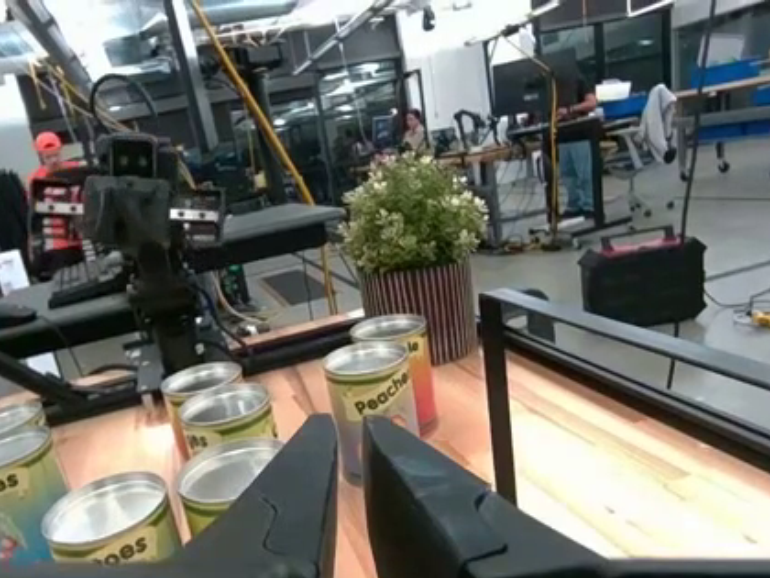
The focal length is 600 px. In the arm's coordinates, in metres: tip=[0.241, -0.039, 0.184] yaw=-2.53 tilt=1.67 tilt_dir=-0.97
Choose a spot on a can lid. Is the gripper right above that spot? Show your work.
Can lid: at (222, 468)
Going straight down, the gripper lands: below the image
Offset right in the image ≈ -0.076 m
Offset up in the image ≈ 0.209 m
Image right, in the arm's axes = (cos(yaw), sin(yaw)) = (cos(-2.53), sin(-2.53)) = (-0.819, -0.574)
Image up, in the arm's axes = (-sin(yaw), cos(yaw)) = (0.574, -0.819)
Move = offset right * image right + offset up * image up = -0.076 * (-0.819, -0.574) + 0.209 * (0.574, -0.819) = (0.182, -0.128) m
Goal = tip + move = (0.241, -0.039) + (0.182, -0.128) = (0.423, -0.167) m
Distance to move = sqrt(0.182^2 + (-0.128)^2) = 0.223 m
Lined up (within 0.02 m)? 0.223 >= 0.02, so no
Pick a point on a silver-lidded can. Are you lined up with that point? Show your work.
Silver-lidded can: at (109, 525)
Going straight down, the gripper lands: below the image
Offset right in the image ≈ -0.132 m
Offset up in the image ≈ 0.171 m
Image right, in the arm's axes = (cos(yaw), sin(yaw)) = (cos(-2.53), sin(-2.53)) = (-0.819, -0.574)
Image up, in the arm's axes = (-sin(yaw), cos(yaw)) = (0.574, -0.819)
Move = offset right * image right + offset up * image up = -0.132 * (-0.819, -0.574) + 0.171 * (0.574, -0.819) = (0.206, -0.064) m
Goal = tip + move = (0.241, -0.039) + (0.206, -0.064) = (0.447, -0.103) m
Distance to move = sqrt(0.206^2 + (-0.064)^2) = 0.216 m
Lined up (within 0.02 m)? 0.216 >= 0.02, so no
